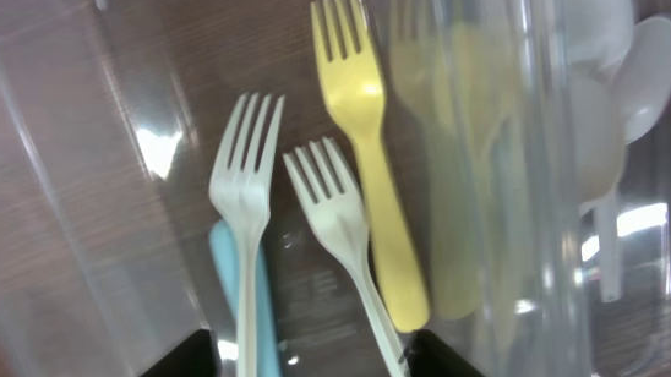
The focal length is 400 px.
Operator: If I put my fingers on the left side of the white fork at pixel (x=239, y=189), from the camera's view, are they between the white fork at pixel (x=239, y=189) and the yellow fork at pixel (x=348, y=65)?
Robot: no
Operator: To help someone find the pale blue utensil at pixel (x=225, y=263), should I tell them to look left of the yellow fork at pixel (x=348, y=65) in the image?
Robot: yes
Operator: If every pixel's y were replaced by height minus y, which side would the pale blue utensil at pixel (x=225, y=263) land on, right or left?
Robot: left
